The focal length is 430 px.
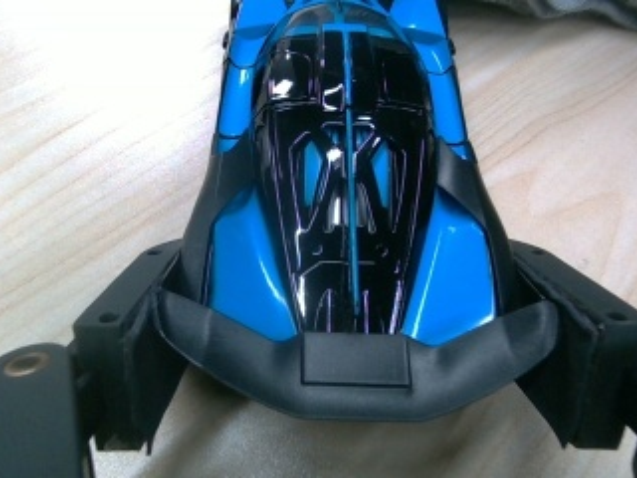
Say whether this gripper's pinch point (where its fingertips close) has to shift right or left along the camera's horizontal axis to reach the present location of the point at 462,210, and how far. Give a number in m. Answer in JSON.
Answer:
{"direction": "right", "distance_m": 0.022}

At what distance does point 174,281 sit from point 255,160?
27 mm

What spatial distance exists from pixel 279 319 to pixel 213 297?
1.1 centimetres

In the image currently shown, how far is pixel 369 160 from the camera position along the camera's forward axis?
7.9 centimetres

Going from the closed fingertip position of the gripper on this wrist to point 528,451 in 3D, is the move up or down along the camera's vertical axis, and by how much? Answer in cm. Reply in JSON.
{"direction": "down", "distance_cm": 3.8}

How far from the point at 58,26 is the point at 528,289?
182 mm

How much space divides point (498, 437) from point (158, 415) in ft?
0.233

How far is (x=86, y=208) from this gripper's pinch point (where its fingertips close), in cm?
7.2

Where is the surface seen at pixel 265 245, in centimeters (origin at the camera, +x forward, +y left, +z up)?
(7.5, 0.9, -0.1)

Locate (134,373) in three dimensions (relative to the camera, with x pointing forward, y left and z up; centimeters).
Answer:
(6.2, 2.7, -2.0)

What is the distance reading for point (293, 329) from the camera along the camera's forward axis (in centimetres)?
6.9

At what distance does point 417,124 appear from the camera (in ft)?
0.278

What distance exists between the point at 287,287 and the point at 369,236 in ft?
0.054

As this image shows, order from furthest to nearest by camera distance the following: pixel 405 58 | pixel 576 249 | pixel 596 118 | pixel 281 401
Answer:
pixel 596 118 → pixel 576 249 → pixel 405 58 → pixel 281 401

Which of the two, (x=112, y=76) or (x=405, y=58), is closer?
(x=405, y=58)

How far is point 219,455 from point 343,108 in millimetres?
75

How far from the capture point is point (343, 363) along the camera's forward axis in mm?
62

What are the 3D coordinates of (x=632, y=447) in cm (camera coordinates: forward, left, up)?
(8.5, -6.0, -4.0)

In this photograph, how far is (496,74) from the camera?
15.5 cm

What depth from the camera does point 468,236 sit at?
78 mm

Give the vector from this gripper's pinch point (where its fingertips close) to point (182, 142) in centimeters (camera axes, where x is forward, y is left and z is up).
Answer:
(1.9, 4.7, 3.8)

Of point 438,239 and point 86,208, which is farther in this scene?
point 86,208

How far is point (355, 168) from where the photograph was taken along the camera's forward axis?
78mm

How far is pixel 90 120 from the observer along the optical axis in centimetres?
13.6

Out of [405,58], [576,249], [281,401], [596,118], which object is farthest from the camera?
[596,118]

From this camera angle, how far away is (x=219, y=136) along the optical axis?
0.090m

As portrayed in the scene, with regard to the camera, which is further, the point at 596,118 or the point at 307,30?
the point at 596,118
